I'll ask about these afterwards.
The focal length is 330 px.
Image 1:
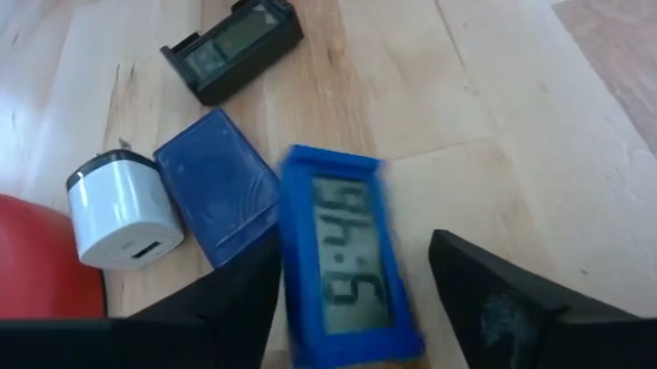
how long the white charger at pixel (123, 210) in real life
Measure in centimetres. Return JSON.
{"value_cm": 4}

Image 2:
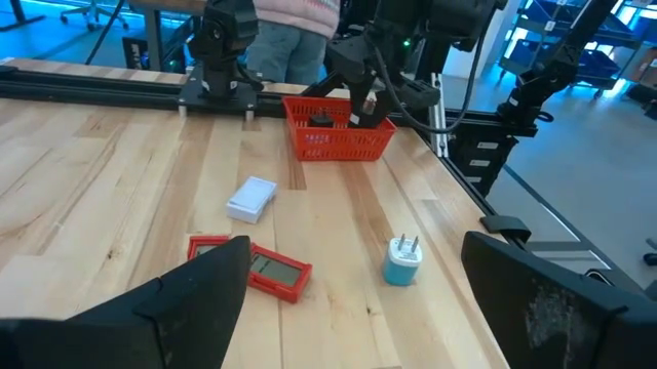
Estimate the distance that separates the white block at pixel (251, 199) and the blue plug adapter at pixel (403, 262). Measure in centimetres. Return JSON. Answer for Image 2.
{"value_cm": 17}

